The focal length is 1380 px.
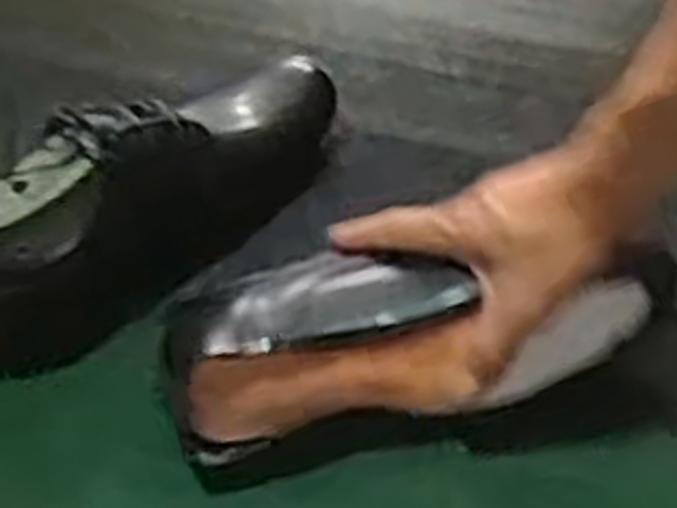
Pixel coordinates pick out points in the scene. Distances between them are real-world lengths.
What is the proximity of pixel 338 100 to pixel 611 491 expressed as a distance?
321 mm

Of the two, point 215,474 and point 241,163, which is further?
point 241,163

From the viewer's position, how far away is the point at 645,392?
0.741m

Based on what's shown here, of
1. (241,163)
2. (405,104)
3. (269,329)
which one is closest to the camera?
(269,329)

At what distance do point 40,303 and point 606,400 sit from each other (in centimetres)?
30.8

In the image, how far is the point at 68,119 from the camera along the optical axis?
2.502ft

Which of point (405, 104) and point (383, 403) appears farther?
point (405, 104)

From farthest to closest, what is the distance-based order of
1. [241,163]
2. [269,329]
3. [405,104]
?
[405,104] → [241,163] → [269,329]

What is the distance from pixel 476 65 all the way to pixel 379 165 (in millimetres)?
108

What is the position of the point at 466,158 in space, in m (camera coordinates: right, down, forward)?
(0.080, -0.060, 0.865)

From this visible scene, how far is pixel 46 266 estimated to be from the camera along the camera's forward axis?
75.4cm

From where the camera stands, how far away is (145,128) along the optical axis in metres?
0.766

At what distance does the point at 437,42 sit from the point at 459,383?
319 mm

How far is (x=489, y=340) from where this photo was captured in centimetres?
67.0

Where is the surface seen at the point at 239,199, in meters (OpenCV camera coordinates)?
(-0.057, -0.032, 0.814)

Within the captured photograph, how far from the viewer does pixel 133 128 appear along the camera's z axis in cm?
76.3

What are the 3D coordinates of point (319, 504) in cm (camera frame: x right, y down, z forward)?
(-0.9, 12.7, 71.4)

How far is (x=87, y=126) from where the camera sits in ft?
2.499

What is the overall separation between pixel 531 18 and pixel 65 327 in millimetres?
382

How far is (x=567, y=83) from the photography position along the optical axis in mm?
887

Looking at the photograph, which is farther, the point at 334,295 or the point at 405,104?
the point at 405,104

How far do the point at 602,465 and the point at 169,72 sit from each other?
1.392ft

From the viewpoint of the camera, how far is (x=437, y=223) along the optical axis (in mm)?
710
